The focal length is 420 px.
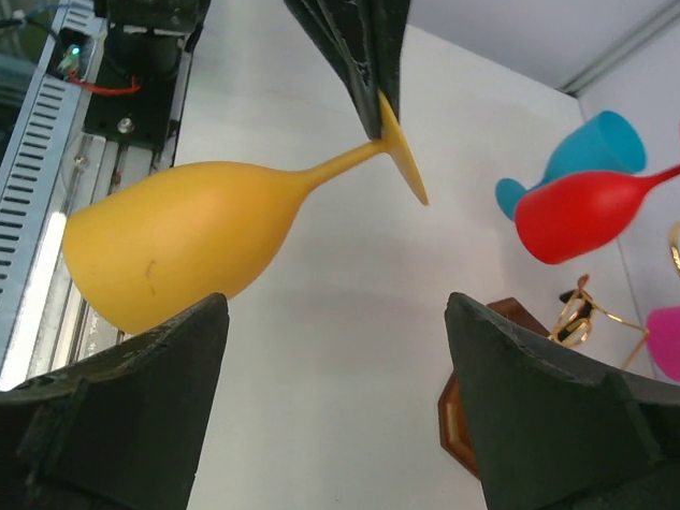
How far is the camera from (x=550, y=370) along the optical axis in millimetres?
81

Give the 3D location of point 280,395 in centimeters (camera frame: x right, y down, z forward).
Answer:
(-5.4, 12.8, 38.0)

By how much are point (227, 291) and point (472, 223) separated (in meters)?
0.43

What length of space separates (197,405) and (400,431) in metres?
0.35

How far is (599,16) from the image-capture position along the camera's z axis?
0.72m

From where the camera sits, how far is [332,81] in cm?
54.7

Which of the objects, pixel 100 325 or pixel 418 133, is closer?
pixel 100 325

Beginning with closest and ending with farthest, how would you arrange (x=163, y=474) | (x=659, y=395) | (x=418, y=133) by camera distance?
(x=659, y=395), (x=163, y=474), (x=418, y=133)

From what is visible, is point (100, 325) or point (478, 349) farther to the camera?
point (100, 325)

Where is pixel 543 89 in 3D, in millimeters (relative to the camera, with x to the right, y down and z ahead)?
(380, -310, 777)

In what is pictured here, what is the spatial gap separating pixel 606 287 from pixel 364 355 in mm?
452

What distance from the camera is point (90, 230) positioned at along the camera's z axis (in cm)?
19.2

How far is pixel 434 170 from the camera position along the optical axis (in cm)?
57.2

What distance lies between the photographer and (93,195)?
37.0cm

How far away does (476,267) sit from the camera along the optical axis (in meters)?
0.54

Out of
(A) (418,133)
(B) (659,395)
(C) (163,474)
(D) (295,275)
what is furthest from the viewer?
(A) (418,133)

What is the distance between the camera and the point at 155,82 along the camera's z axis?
0.42m

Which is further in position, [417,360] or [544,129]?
[544,129]

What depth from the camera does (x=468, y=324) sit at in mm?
122

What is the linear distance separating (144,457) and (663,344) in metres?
0.53

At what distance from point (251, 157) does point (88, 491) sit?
417 mm

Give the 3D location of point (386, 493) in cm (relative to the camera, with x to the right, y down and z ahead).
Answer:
(4.3, 22.3, 39.0)

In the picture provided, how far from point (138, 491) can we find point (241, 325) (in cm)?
31.1
